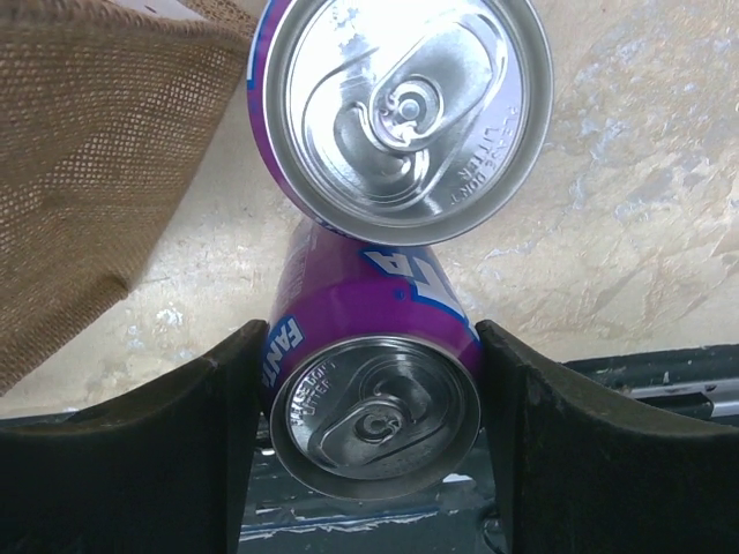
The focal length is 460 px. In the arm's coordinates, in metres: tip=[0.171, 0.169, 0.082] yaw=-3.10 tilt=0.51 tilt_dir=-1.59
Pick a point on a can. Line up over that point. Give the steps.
Can: at (373, 352)
Where the gripper would land: (373, 331)
Offset right in the image ≈ -0.001 m
Offset up in the image ≈ 0.016 m, ignoring height (the point only appears below the landing spot because of the viewpoint)
Image right, in the arm's axes = (cos(yaw), sin(yaw)) = (cos(-3.10), sin(-3.10)) = (-0.999, -0.042)
Image up, in the arm's axes = (-sin(yaw), cos(yaw)) = (0.042, -0.999)
Move = offset right × image right + offset up × image up = -0.001 × (-0.999, -0.042) + 0.016 × (0.042, -0.999) = (0.002, -0.016) m
New position = tip + move = (0.171, 0.169) + (0.002, -0.016) = (0.173, 0.153) m
Distance to move = √(0.002² + (-0.016)²) = 0.016 m
Already lined up (within 0.02 m)? 0.016 < 0.02, so yes
